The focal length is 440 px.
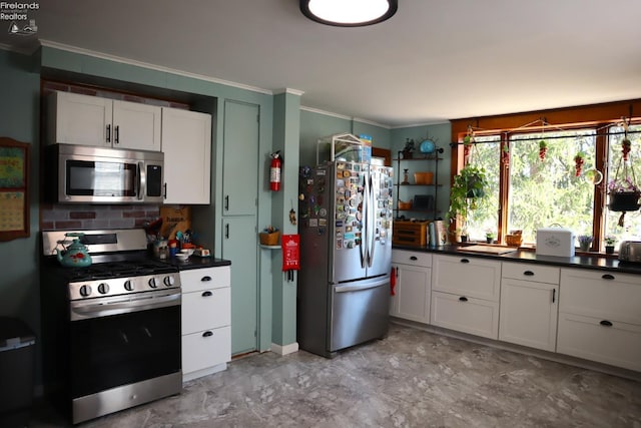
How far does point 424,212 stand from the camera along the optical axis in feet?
17.9

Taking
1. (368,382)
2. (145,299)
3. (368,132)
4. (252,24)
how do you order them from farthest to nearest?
(368,132), (368,382), (145,299), (252,24)

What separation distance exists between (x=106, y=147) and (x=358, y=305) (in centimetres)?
246

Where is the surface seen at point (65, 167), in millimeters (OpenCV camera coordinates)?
(-1632, -295, 2826)

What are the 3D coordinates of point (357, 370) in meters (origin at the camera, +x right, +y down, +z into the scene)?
(0.30, 1.28, 3.62)

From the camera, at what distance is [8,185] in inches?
113

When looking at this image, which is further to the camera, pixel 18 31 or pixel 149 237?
pixel 149 237

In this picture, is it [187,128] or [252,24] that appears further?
[187,128]

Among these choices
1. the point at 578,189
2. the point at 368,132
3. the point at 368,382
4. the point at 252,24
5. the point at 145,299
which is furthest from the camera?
the point at 368,132

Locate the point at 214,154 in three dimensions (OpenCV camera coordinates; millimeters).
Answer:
(-873, -488, 3646)

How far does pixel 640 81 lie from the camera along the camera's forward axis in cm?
344

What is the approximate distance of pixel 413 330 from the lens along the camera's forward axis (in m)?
4.77

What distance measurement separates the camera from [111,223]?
3.42 metres

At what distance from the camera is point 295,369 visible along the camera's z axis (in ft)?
11.9

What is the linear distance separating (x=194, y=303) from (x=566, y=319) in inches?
122

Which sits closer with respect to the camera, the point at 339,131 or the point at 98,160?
the point at 98,160

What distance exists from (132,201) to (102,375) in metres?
1.16

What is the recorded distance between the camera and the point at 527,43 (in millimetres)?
2609

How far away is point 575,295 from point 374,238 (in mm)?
1768

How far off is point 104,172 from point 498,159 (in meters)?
3.98

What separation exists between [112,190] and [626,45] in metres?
3.40

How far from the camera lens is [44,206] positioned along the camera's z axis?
3082 millimetres

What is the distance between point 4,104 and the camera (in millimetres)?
2857
